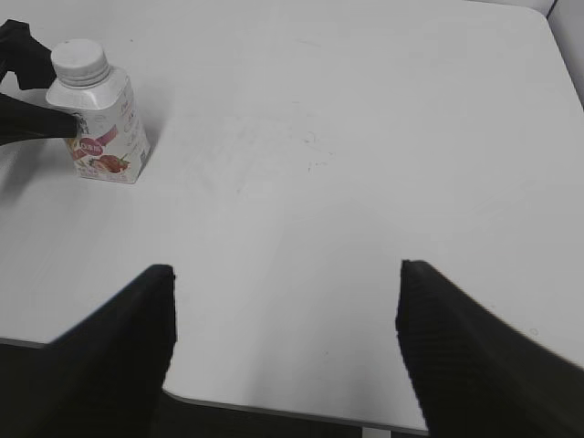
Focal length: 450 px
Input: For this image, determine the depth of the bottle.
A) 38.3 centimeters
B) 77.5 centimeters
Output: A
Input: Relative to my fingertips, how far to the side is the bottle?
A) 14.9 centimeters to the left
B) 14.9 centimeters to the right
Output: A
